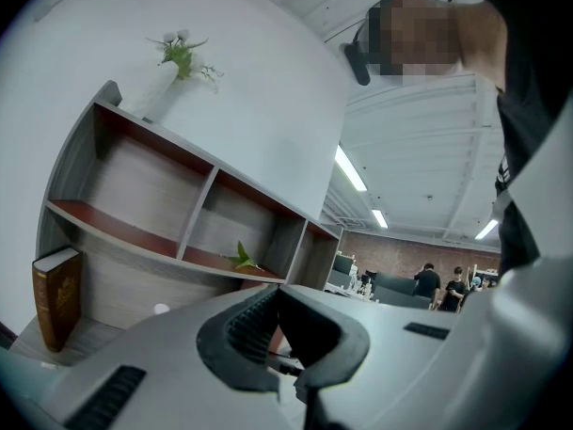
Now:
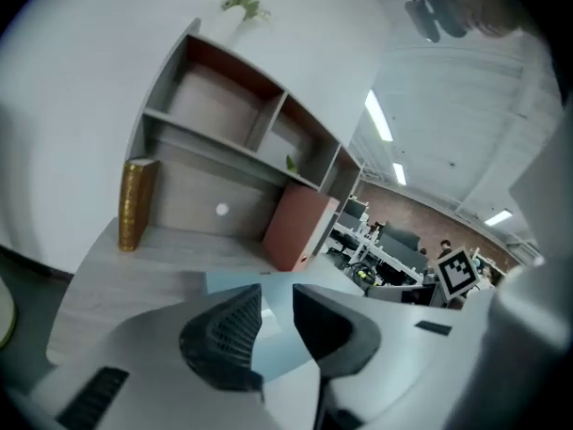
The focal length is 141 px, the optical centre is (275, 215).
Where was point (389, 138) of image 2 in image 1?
[364, 188]
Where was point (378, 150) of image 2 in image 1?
[355, 199]
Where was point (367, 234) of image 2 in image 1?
[360, 289]
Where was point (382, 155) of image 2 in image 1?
[359, 204]
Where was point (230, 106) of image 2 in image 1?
[162, 187]
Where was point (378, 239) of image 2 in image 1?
[372, 292]
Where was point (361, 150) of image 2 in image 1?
[338, 202]
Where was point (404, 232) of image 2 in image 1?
[397, 279]
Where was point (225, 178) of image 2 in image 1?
[160, 275]
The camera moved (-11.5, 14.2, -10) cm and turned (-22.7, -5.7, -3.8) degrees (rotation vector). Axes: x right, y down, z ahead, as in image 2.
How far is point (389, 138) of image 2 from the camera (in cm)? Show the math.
Match in image 1: (364, 188)
Lens distortion: too large to triangulate
Estimated depth ~ 176.9 cm
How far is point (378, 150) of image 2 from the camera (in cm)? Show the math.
Match in image 1: (355, 199)
Lens distortion: too large to triangulate
Estimated depth ~ 295.3 cm
